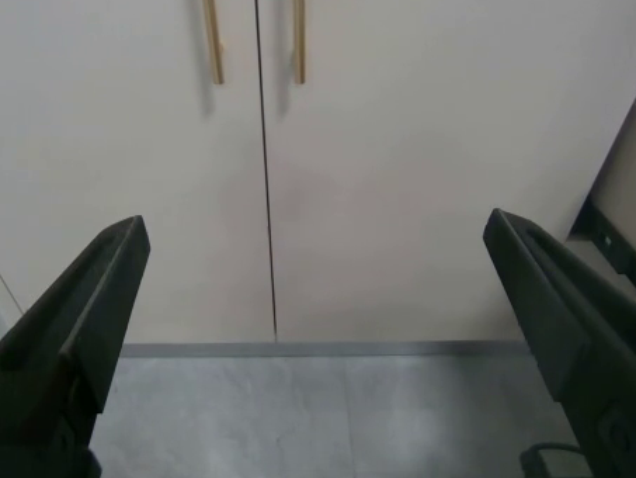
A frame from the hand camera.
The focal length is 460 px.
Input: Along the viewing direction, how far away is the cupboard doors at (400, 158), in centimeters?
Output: 57 cm
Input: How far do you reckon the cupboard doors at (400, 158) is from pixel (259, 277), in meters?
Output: 0.27 m
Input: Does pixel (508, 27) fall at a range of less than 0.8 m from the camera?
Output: yep
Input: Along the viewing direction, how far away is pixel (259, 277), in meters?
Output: 0.69 m
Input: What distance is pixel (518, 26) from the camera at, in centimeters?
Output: 47 cm
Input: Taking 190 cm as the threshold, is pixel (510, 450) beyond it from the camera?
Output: nope
